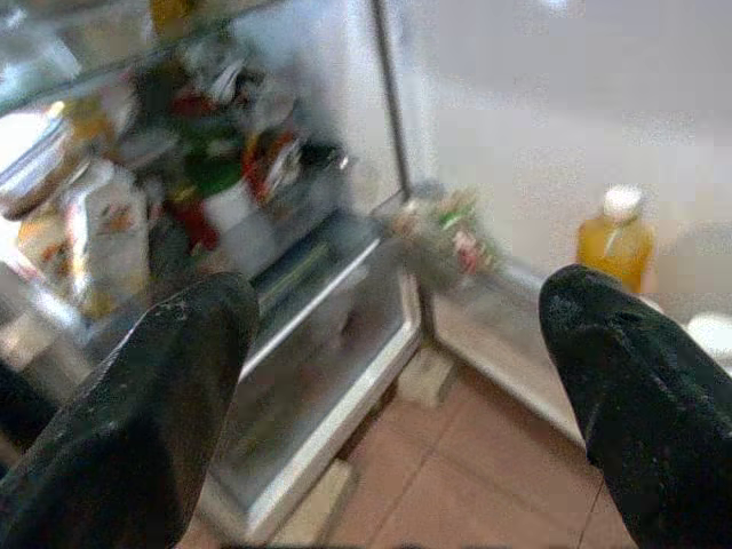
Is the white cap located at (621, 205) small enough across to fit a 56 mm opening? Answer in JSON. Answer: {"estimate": true}
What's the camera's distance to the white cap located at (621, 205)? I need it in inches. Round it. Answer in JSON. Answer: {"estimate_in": 16}
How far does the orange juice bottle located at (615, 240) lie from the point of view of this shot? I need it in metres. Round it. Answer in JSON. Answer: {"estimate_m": 0.42}
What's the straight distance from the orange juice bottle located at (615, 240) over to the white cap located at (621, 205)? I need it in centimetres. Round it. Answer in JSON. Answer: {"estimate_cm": 3}
